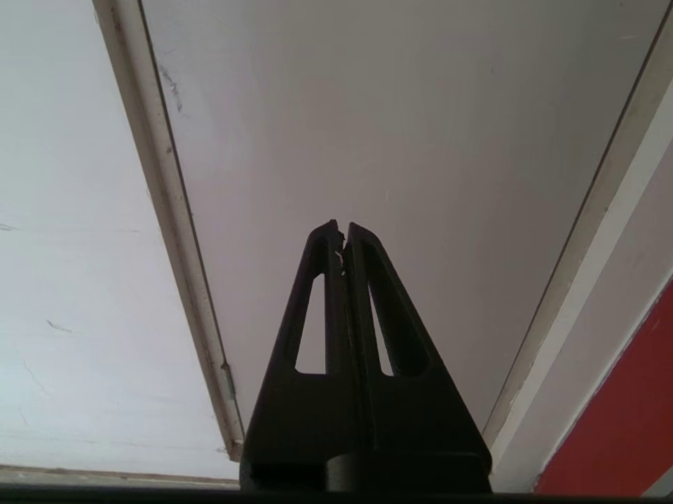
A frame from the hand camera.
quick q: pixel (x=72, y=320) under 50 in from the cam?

yes

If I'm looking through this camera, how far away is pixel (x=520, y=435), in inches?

About 35.0 in from the camera.

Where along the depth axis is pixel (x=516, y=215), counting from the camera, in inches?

The camera is 23.9 in from pixel (x=516, y=215).

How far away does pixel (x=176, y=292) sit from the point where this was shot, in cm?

That's 67.1 cm.

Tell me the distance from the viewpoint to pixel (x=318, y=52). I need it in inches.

It's 18.9 in away.

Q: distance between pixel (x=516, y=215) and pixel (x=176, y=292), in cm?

Roughly 48.2 cm.

